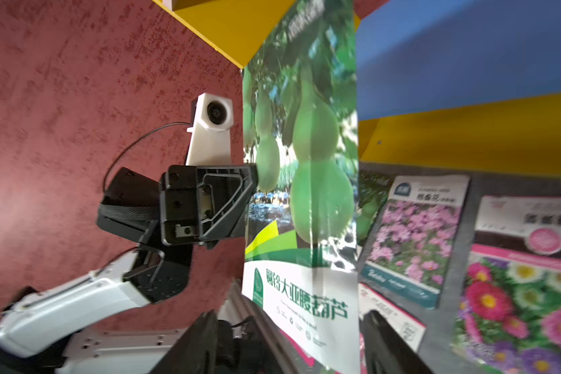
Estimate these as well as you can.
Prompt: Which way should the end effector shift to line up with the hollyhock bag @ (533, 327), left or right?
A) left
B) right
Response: B

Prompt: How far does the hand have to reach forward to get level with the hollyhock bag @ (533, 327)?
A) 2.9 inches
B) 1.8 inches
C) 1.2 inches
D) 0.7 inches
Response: A

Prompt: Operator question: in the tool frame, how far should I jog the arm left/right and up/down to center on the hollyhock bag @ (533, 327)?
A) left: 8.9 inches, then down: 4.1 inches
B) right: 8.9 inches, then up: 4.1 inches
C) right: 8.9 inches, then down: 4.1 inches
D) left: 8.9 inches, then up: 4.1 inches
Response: C

